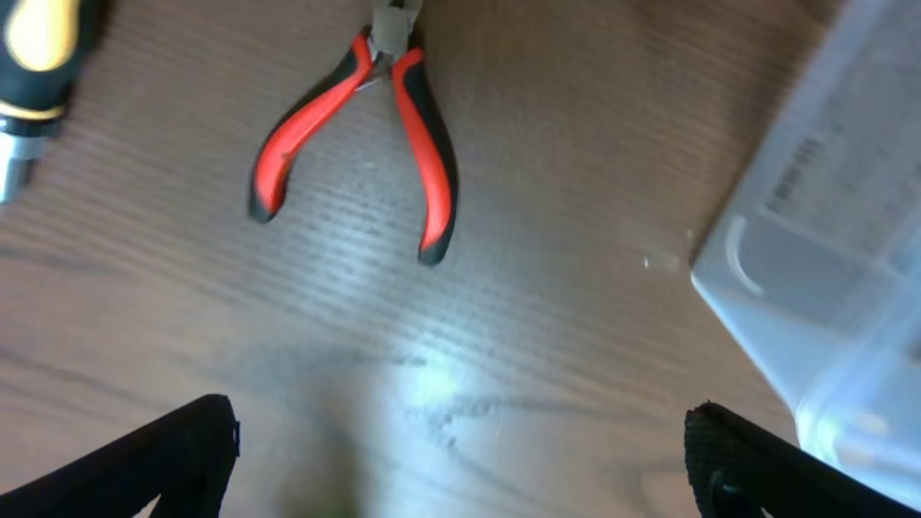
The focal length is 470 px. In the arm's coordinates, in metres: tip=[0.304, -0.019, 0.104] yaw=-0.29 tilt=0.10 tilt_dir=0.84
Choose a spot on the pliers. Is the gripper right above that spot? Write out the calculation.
Pliers: pixel (384, 51)
Going straight down, the gripper lands at: (451, 244)
Error right in the picture ≈ -0.025 m
Error up in the picture ≈ 0.075 m
Picture right, in the arm's axes = (cos(yaw), sin(yaw)) = (cos(-0.29), sin(-0.29)) = (0.958, -0.286)
Picture up, in the arm's axes = (-sin(yaw), cos(yaw)) = (0.286, 0.958)
Move = error right × picture right + error up × picture up = -0.025 × (0.958, -0.286) + 0.075 × (0.286, 0.958) = (-0.003, 0.079) m
Goal = tip + move = (0.304, -0.019) + (-0.003, 0.079) = (0.301, 0.060) m
Length of the move = √((-0.003)² + 0.079²) = 0.079 m
Lined up (within 0.02 m)? 0.079 ≥ 0.02, so no
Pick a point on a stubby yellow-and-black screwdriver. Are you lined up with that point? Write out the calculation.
Stubby yellow-and-black screwdriver: pixel (49, 26)
Going straight down, the gripper lands at: (451, 244)
Error right in the picture ≈ -0.127 m
Error up in the picture ≈ 0.081 m
Picture right, in the arm's axes = (cos(yaw), sin(yaw)) = (cos(-0.29), sin(-0.29)) = (0.958, -0.286)
Picture up, in the arm's axes = (-sin(yaw), cos(yaw)) = (0.286, 0.958)
Move = error right × picture right + error up × picture up = -0.127 × (0.958, -0.286) + 0.081 × (0.286, 0.958) = (-0.099, 0.114) m
Goal = tip + move = (0.304, -0.019) + (-0.099, 0.114) = (0.205, 0.095) m
Length of the move = √((-0.099)² + 0.114²) = 0.151 m
Lined up (within 0.02 m)? 0.151 ≥ 0.02, so no
